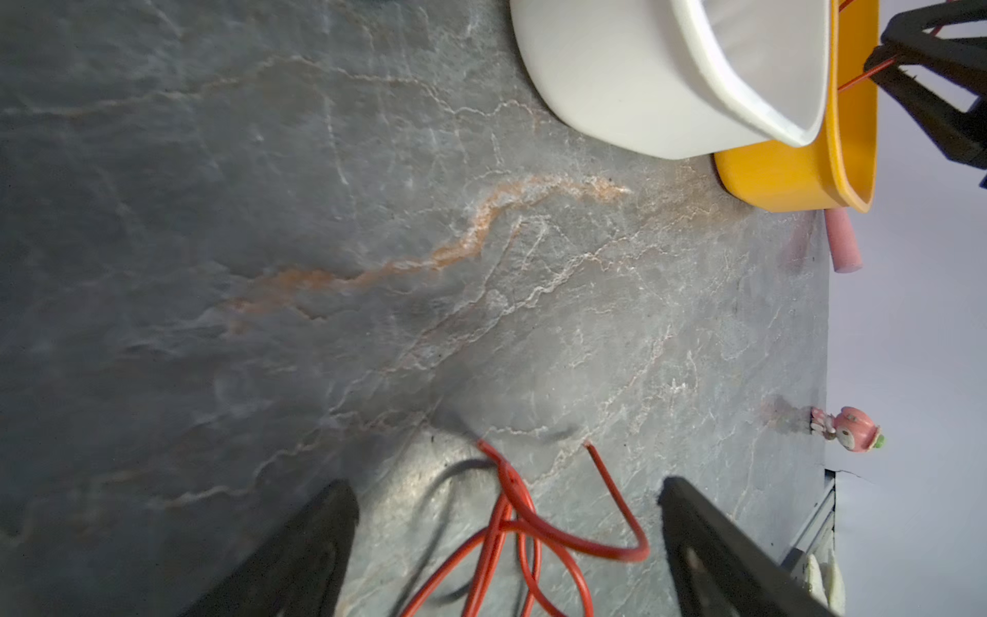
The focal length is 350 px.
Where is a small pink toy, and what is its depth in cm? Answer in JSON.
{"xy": [851, 427], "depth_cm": 39.5}
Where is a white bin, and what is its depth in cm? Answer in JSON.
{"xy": [673, 78], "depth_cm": 10.1}
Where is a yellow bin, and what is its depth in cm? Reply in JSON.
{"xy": [786, 178], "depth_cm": 21.4}
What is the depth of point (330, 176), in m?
0.095
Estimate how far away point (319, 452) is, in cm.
9.5
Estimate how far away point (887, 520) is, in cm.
50.6
